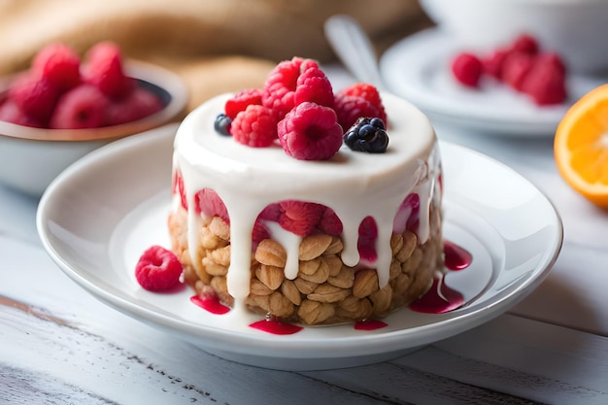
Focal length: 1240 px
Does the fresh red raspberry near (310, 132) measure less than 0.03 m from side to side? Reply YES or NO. YES
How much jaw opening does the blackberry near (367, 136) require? approx. 0.014 m
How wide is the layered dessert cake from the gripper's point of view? approx. 0.084 m
